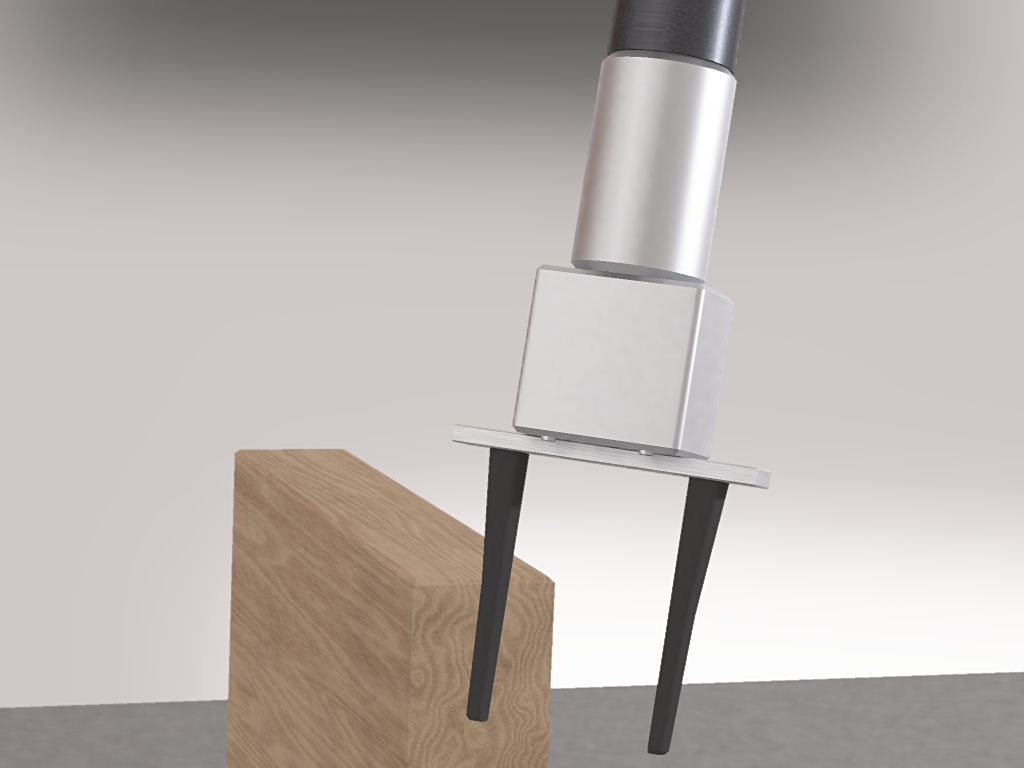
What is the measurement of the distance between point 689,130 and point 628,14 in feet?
0.147

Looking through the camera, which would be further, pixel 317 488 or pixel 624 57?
pixel 317 488

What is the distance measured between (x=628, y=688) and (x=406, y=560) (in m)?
3.803

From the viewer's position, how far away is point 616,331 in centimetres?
88.0

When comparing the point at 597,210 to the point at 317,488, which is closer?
the point at 597,210

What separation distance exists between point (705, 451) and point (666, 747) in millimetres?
98

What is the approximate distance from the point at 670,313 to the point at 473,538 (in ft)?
4.239

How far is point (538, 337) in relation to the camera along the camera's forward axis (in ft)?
2.917

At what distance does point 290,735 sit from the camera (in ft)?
7.722

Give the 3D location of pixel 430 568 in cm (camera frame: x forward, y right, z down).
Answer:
(202.4, -6.1, 13.8)

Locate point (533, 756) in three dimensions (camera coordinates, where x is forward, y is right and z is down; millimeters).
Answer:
(2021, 16, 278)

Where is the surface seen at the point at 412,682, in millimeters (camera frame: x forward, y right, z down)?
(1985, -73, 219)

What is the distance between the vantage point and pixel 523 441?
899 mm

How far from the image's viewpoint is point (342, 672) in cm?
217.7

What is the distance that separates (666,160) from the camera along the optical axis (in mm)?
879

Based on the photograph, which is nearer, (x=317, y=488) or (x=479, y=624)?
(x=479, y=624)

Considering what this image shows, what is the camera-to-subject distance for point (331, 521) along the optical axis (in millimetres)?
2220

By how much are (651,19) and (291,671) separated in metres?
1.529

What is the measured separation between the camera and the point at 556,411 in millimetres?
884

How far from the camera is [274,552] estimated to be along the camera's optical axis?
7.920 ft
